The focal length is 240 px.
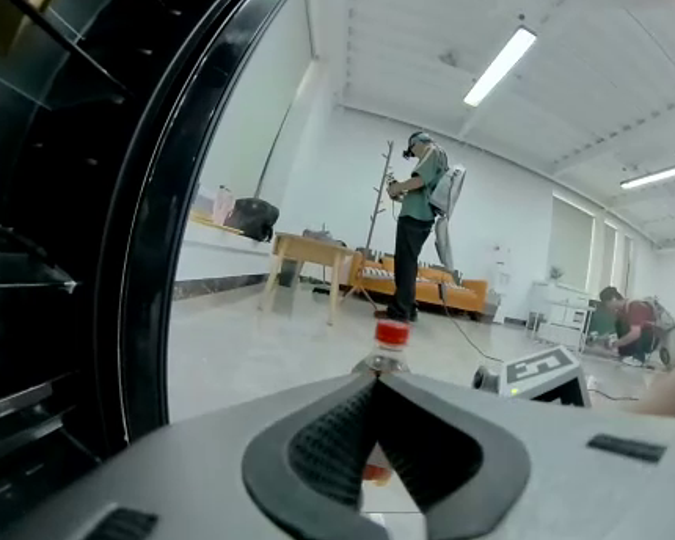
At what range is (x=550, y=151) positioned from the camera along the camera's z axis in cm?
262.9

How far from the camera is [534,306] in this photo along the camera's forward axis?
3051mm

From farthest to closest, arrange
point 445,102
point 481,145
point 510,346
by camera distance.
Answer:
point 481,145 → point 445,102 → point 510,346

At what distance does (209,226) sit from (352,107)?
120.25 inches

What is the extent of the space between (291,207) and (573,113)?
149.93 inches

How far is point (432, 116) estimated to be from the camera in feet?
10.00

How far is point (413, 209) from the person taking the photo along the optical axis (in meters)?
1.68

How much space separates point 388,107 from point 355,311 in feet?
10.21

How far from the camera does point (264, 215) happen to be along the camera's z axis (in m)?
1.78

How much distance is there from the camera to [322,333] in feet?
3.75

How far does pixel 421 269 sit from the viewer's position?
2.96 metres

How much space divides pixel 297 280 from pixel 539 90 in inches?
142.70

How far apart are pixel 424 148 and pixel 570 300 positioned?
3.54 meters

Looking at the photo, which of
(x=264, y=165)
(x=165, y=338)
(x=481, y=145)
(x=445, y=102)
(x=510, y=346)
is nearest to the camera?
(x=165, y=338)

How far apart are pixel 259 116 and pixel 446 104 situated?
261.0cm

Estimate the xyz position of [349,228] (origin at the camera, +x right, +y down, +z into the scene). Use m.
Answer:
(0.156, -0.576, 3.233)

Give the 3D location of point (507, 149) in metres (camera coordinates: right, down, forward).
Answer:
(2.778, -2.017, 3.021)

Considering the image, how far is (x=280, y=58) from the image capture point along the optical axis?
157.1 centimetres

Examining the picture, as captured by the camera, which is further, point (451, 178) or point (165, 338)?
point (451, 178)

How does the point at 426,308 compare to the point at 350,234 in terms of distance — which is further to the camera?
the point at 350,234

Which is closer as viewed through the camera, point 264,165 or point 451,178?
point 451,178

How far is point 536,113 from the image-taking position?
2.09m

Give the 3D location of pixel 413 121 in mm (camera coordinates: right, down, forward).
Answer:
(1101, -2272, 3084)
